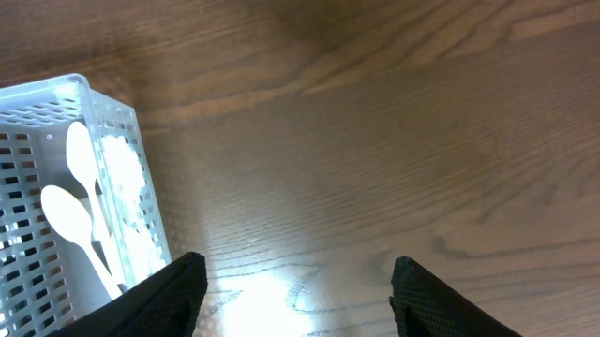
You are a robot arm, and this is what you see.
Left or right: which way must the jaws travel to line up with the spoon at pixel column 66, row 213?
Left.
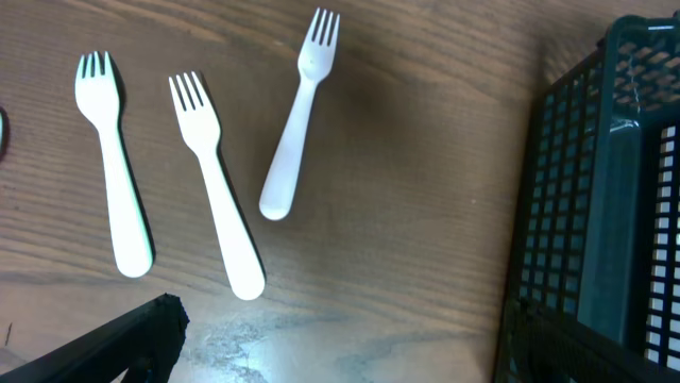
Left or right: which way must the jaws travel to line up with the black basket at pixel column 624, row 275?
Right.
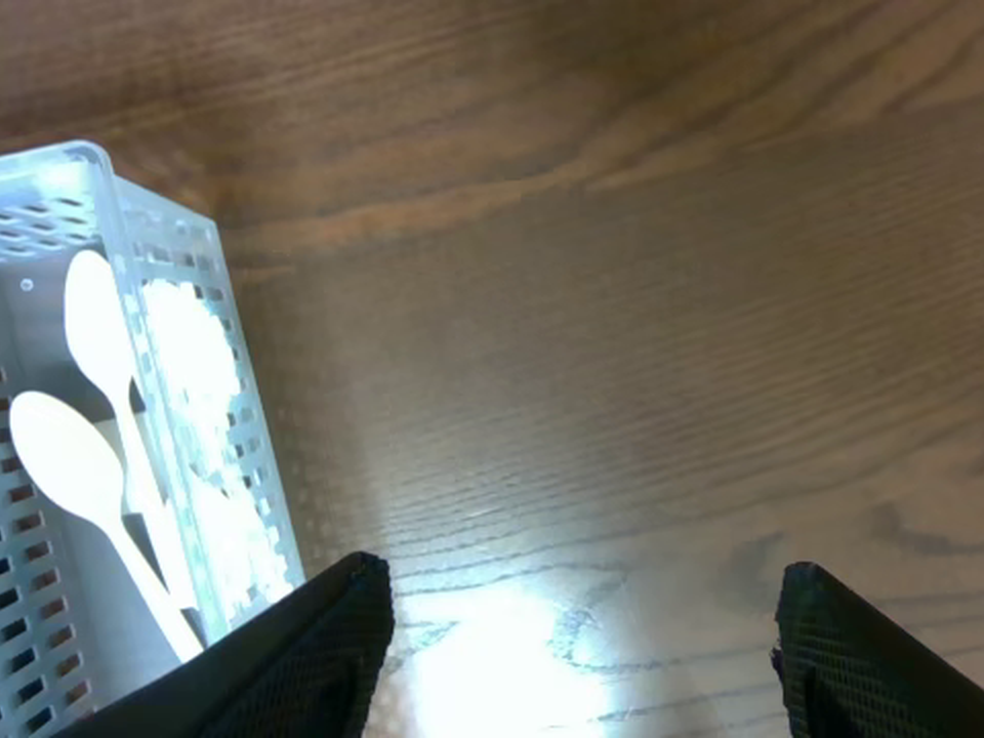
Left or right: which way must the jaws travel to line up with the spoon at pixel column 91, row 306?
Left.
